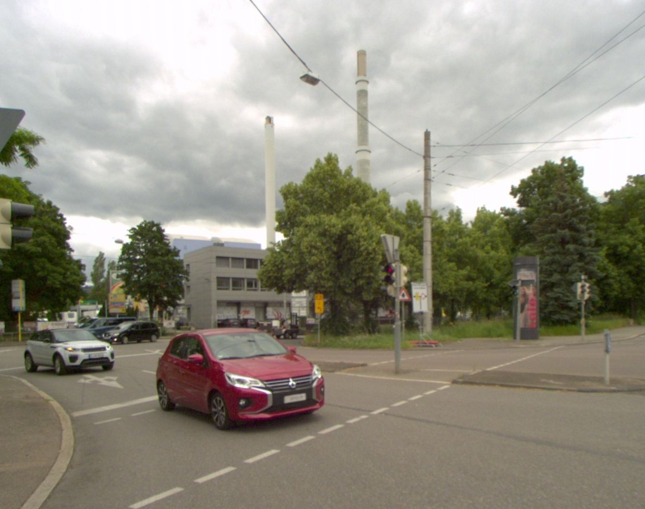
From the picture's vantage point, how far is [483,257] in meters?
55.5

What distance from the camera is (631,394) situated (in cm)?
786

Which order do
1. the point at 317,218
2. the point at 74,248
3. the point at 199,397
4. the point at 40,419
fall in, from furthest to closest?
the point at 74,248 > the point at 317,218 > the point at 40,419 > the point at 199,397

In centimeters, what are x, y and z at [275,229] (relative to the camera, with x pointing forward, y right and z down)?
(3830, -366, -179)

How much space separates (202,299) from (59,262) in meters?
33.7

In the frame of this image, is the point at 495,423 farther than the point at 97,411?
No

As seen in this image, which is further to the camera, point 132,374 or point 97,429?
point 132,374

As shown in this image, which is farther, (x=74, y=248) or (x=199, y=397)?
(x=74, y=248)

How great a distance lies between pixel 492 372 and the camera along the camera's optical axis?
41.0 feet

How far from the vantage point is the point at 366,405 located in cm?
870

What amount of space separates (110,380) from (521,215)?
3965cm

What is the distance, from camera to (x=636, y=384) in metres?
8.79

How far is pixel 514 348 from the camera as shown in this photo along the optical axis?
22721 millimetres

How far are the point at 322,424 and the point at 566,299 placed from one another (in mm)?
29765

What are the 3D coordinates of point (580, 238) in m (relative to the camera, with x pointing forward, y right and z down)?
(32.43, 17.48, -1.03)

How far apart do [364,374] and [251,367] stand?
284 inches

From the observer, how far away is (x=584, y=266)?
32075 mm

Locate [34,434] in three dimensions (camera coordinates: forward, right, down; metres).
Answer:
(7.53, -4.63, 2.90)

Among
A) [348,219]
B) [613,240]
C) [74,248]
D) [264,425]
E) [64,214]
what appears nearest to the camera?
[264,425]

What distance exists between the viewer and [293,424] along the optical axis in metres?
7.35

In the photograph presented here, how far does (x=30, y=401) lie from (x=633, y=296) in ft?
184

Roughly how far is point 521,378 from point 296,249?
25.3 m

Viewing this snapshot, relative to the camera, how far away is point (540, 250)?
3511cm
